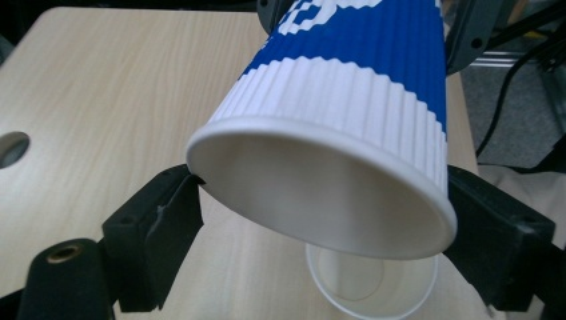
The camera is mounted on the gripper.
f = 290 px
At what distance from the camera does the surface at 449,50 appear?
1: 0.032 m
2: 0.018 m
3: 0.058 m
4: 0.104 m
4: 0.104 m

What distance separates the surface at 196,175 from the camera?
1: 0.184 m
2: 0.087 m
2: 0.087 m

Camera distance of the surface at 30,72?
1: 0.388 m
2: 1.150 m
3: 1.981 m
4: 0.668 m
1: 0.388 m

